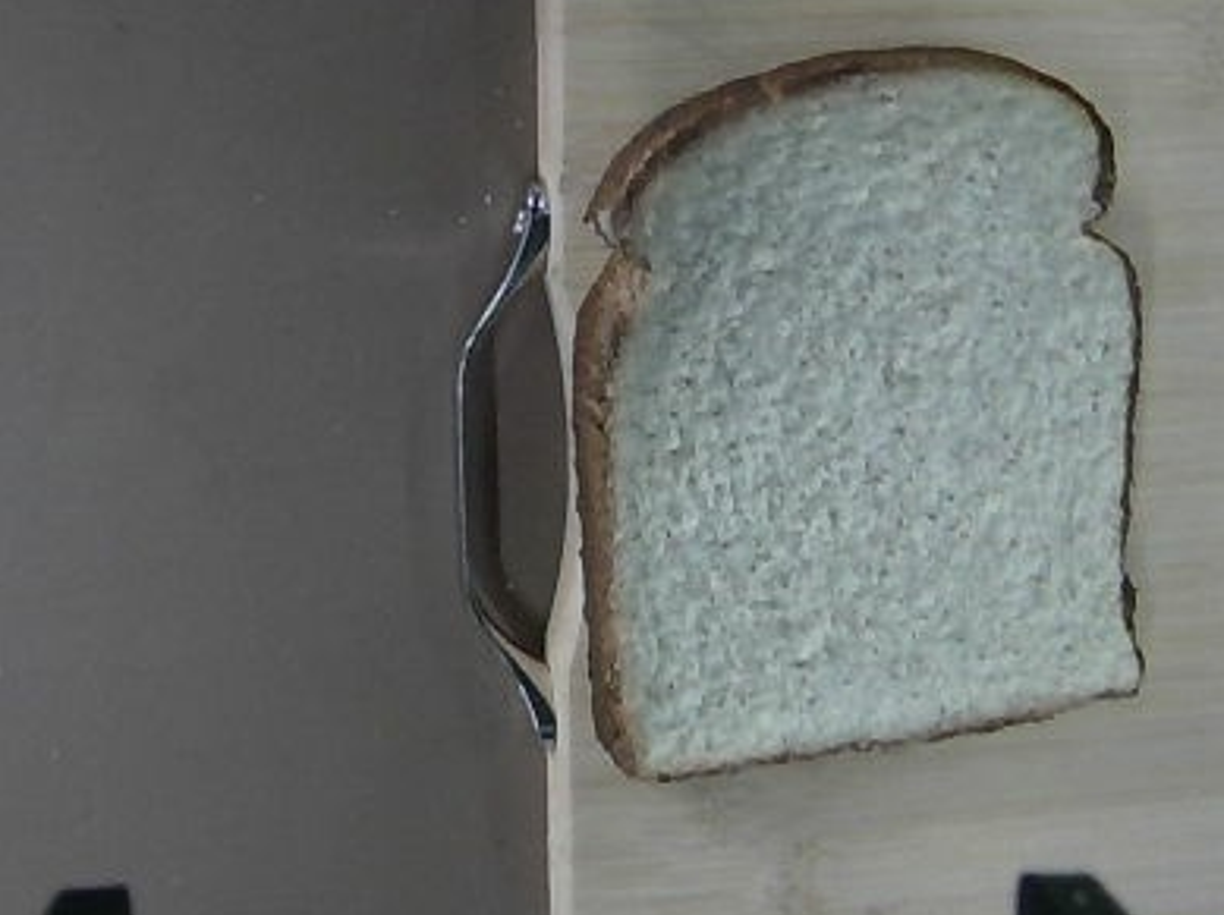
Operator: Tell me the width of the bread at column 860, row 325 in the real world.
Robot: Around 4 inches.
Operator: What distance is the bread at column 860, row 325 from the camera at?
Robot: Around 10 inches.
